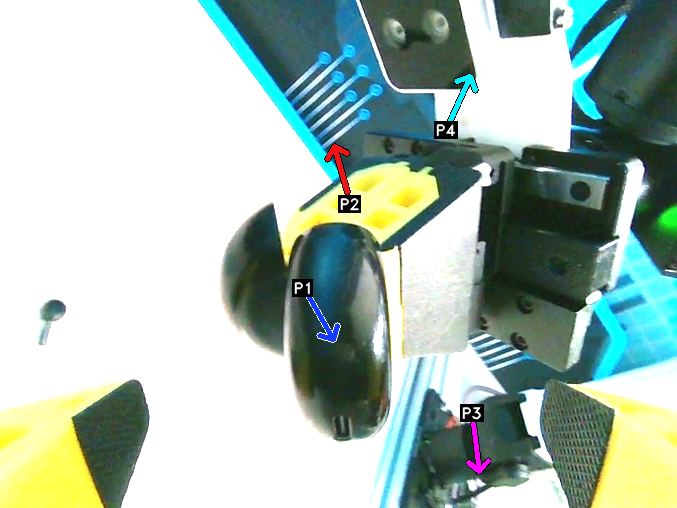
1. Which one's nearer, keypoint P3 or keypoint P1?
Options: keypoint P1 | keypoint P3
keypoint P1
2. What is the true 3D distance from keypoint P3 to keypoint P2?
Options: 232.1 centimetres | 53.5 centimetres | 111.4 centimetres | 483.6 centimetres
53.5 centimetres
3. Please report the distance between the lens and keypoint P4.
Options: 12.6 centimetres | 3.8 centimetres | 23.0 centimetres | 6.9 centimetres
12.6 centimetres
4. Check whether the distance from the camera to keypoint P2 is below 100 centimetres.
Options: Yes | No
Yes
